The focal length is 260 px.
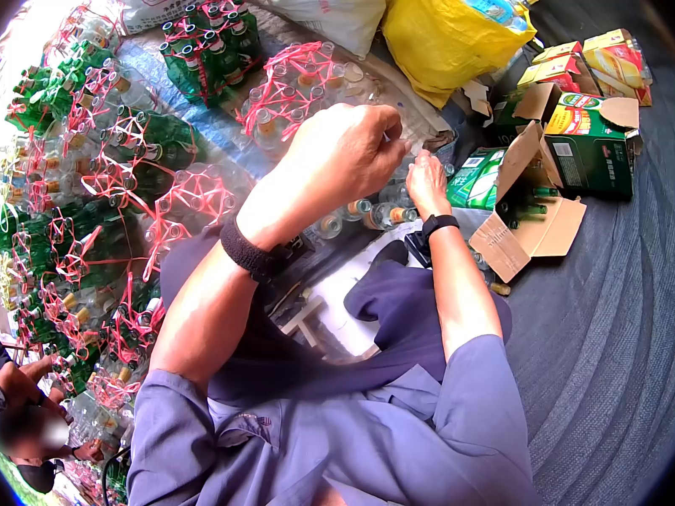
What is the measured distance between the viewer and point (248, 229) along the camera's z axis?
0.606 ft

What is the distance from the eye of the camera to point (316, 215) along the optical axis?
18.5cm

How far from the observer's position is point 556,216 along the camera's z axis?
58.4 cm

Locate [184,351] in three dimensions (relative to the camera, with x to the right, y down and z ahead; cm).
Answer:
(-14.0, 9.0, 19.6)

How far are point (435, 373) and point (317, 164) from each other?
1.107 feet

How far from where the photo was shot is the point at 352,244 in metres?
0.75

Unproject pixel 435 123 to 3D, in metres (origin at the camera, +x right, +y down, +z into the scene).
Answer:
(0.308, -0.408, 0.704)

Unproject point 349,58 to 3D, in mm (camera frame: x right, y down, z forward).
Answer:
(40, -603, 641)

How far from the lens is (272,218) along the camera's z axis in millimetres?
179

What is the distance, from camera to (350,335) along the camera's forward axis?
0.79m

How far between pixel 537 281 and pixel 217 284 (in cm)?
77.7

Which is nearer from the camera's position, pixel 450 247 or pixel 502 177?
pixel 450 247

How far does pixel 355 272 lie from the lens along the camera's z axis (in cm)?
75.6

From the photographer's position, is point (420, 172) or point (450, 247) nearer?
point (450, 247)

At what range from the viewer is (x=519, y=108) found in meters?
0.58

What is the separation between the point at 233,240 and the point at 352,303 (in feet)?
1.85

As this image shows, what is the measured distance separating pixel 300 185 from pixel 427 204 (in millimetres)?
284

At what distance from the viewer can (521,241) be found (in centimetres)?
59.3

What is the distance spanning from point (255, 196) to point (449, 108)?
2.650ft

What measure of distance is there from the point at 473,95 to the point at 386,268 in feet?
2.25

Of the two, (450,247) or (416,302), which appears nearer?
(450,247)
